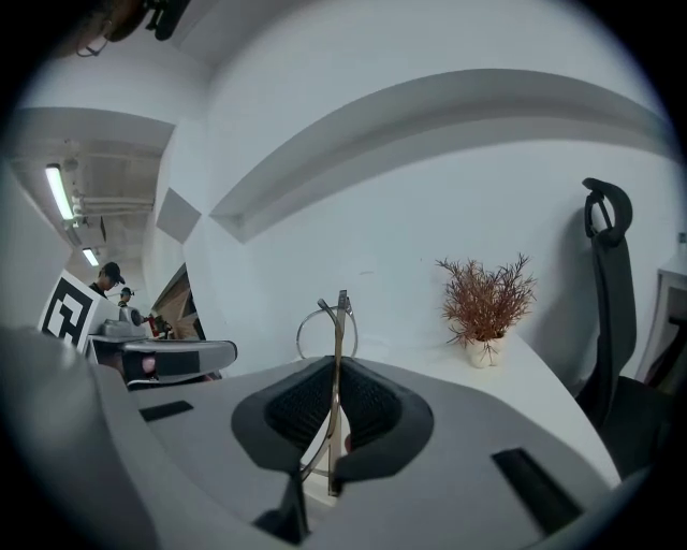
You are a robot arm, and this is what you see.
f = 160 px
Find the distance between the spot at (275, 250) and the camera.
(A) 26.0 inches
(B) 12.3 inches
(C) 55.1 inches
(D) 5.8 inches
(A)
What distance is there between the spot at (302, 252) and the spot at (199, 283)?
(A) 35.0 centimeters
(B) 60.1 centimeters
(B)
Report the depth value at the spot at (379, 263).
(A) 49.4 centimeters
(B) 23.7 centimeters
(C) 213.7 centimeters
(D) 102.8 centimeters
(A)
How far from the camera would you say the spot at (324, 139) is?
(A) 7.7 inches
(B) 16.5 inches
(B)
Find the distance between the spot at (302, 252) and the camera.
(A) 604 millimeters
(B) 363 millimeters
(A)
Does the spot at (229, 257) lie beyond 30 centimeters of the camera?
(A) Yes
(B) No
(A)
